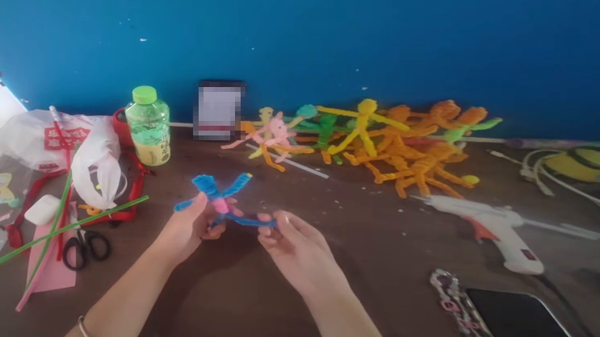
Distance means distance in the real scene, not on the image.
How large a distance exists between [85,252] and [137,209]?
106 millimetres

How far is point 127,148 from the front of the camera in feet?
1.318

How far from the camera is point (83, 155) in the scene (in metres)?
0.284

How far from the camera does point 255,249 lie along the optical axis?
0.391m

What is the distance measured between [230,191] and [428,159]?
14.69 inches

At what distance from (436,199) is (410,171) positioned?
0.199 feet

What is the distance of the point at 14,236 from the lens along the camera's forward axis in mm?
270

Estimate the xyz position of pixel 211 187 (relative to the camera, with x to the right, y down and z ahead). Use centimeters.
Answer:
(-9.7, 3.7, 32.8)

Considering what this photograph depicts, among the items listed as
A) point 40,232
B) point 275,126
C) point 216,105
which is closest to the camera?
point 40,232

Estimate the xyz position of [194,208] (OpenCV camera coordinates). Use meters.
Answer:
(-0.112, 0.068, 0.309)

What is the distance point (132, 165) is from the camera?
0.404m

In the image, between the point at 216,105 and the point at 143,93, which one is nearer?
the point at 143,93

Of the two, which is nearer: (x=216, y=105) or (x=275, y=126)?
(x=275, y=126)

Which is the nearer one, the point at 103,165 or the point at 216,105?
the point at 103,165

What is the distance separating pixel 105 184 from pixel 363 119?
449 mm

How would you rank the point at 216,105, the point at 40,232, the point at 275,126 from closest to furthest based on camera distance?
1. the point at 40,232
2. the point at 275,126
3. the point at 216,105

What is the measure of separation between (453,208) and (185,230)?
1.335ft

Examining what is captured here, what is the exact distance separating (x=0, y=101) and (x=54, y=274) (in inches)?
15.73

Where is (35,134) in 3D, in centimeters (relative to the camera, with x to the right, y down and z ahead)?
(-41.2, -5.9, 29.7)

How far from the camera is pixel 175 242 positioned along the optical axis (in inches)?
12.06

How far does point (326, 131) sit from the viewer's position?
21.42 inches

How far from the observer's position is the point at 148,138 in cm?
32.8

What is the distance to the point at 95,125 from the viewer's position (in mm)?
317
